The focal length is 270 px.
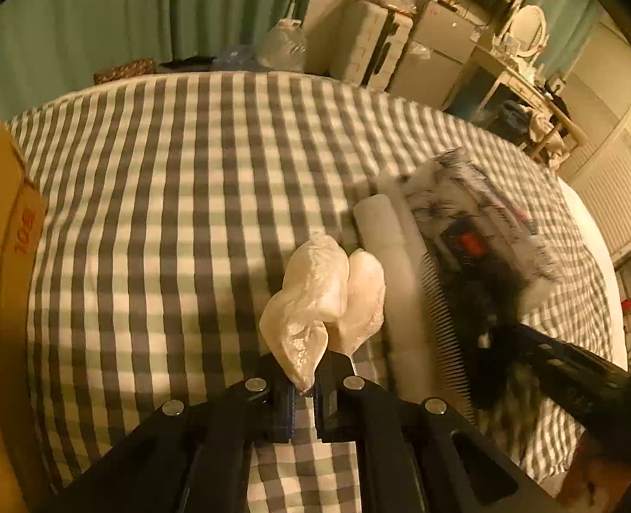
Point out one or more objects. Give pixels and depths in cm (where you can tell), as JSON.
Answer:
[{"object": "white roll", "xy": [381, 224], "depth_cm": 14.6}, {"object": "comb", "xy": [445, 328]}, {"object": "crumpled white plastic pouch", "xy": [320, 289], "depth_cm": 9.8}, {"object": "checked cloth", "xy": [160, 211], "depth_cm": 12.7}]

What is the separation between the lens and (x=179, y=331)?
0.107 meters

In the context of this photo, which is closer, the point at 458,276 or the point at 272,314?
the point at 272,314

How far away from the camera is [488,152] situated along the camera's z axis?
24.3cm

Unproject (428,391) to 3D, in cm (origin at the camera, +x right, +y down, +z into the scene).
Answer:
(5.4, 6.2, 10.5)

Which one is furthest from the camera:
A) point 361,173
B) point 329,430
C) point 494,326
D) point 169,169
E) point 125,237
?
point 361,173

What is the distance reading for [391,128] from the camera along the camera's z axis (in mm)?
203

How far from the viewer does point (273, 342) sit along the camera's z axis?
9.0cm

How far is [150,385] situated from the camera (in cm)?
9.3

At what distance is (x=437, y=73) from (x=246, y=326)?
1.605m

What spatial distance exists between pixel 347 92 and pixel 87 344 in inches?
10.01

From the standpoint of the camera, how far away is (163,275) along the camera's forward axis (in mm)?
114

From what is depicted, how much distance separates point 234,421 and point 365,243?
112 millimetres

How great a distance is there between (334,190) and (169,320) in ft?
0.385

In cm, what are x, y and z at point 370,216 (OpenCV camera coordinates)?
(3.1, -2.3, 14.9)

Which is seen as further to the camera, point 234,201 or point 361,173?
point 361,173

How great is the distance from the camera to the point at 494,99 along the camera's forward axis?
1.143 metres

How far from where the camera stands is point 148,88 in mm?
153
